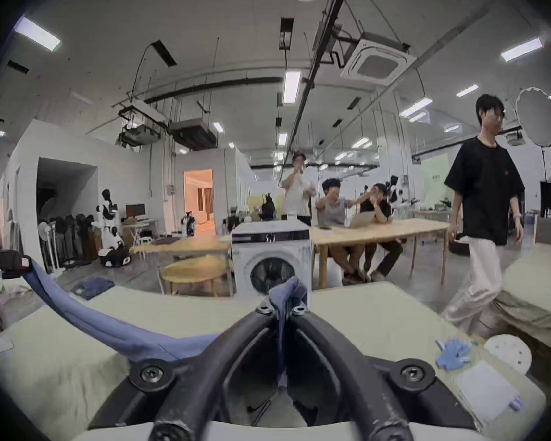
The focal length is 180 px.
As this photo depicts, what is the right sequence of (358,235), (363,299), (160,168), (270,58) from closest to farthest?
1. (363,299)
2. (358,235)
3. (270,58)
4. (160,168)

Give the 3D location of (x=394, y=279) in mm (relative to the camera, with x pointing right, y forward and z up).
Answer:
(1517, 1962, -767)

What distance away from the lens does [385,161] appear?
5.602 m

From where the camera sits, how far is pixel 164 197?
17.680ft

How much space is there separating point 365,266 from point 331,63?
138.79 inches

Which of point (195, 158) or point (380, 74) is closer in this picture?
point (380, 74)

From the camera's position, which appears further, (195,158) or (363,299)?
(195,158)

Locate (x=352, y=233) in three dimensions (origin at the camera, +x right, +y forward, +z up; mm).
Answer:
(676, 1529, -118)

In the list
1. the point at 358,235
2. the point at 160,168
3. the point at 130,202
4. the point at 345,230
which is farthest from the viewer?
the point at 160,168

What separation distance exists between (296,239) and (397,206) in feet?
11.024

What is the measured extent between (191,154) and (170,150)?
77.5cm

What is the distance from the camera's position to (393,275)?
2.112 meters

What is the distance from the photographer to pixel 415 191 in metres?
5.337

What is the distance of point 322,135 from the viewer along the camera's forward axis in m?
9.382

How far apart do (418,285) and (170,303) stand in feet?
7.954

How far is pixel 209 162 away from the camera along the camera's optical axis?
5.997m

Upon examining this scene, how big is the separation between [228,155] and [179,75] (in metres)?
3.278

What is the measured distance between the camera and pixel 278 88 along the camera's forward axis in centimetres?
567.9

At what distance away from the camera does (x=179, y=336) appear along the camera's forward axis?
547 mm

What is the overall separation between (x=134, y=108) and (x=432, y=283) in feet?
21.383

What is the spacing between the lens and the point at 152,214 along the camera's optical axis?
5279mm

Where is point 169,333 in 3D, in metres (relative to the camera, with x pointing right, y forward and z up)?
(-0.413, 0.556, -0.437)

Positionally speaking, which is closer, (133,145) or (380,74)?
(380,74)
